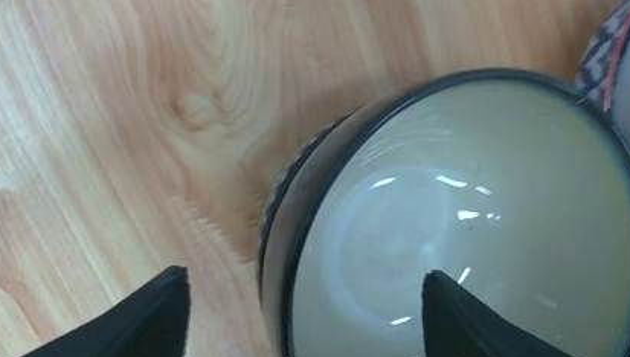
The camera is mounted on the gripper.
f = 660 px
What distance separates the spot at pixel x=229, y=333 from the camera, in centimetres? 26.1 cm from the camera.
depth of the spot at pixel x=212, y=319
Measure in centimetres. Approximately 25.9 cm.
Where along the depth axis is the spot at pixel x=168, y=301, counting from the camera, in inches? The spot at pixel x=168, y=301 sits about 4.9 in away.
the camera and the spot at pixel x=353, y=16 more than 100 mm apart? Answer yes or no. Yes.
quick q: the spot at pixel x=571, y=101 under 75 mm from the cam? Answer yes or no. No.
